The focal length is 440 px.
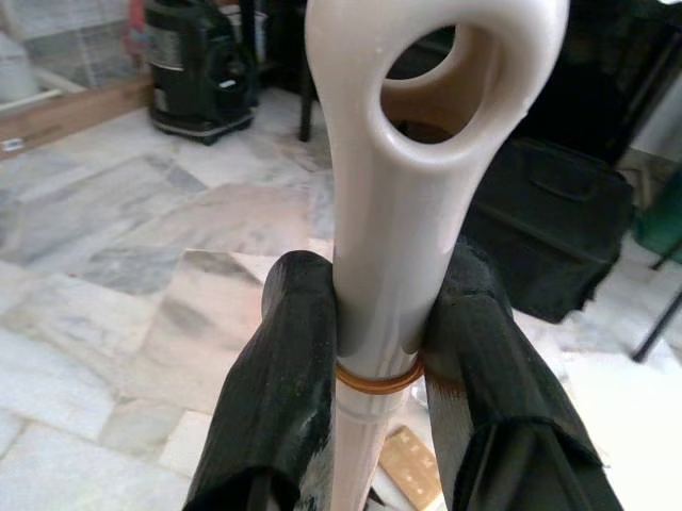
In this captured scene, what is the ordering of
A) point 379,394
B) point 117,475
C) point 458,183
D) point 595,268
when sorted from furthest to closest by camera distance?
point 595,268
point 117,475
point 379,394
point 458,183

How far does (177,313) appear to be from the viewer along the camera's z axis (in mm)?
966

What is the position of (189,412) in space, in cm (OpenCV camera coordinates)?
(-29.8, 29.8, 81.4)

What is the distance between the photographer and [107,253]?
1.072 m

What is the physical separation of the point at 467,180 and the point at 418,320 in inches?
1.23

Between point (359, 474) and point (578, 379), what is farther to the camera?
point (578, 379)

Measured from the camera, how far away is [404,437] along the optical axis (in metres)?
0.809

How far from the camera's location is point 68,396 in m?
0.809

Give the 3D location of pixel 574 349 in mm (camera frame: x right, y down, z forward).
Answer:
(546, 230, 1046)

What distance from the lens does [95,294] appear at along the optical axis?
978mm

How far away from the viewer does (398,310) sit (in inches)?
3.13

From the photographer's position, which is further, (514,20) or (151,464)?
(151,464)

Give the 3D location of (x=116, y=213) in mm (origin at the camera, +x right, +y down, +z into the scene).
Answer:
(-633, -112, 1186)

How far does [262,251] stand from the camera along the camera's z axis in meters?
1.143

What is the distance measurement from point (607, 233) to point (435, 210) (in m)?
1.097

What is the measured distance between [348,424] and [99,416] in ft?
2.794

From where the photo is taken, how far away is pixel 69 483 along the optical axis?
2.324 feet

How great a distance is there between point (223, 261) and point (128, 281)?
0.222 metres

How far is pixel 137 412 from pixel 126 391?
0.174 feet

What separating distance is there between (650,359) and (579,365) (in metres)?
0.205

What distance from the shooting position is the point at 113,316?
0.942 meters

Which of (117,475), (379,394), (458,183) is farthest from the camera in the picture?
(117,475)

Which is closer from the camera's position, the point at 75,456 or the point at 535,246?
the point at 75,456
